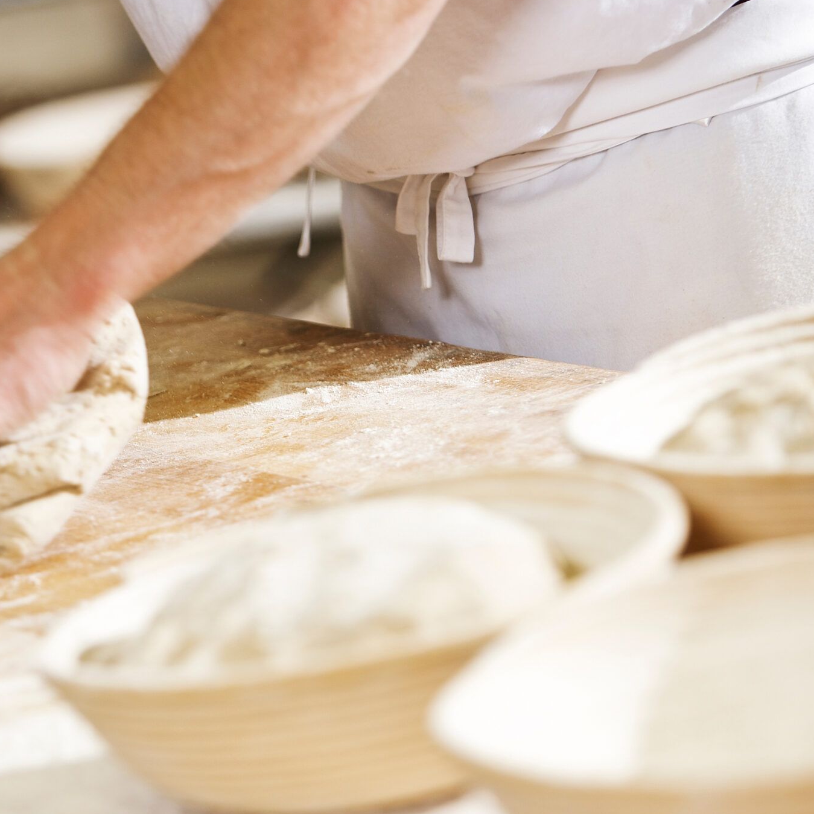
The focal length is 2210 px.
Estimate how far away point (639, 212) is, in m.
1.426
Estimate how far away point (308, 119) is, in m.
1.145
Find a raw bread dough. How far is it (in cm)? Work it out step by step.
Location: (337, 585)
Edge pixels: (82, 655), (550, 553)
Apparent span = √((550 − 82)² + (655 − 553)²) = 479 px
Real span ≈ 18.6 cm
Distance = focal length × real span ÷ apparent span = 2210 × 18.6 ÷ 479 = 85.8 cm
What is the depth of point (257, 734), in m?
0.832
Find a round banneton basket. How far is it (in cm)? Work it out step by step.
Location: (348, 699)
Edge pixels: (130, 764), (682, 524)
Apparent span = √((682 − 130)² + (764 − 524)²) = 602 px
Real span ≈ 23.1 cm
Distance = focal length × real span ÷ apparent span = 2210 × 23.1 ÷ 602 = 84.8 cm
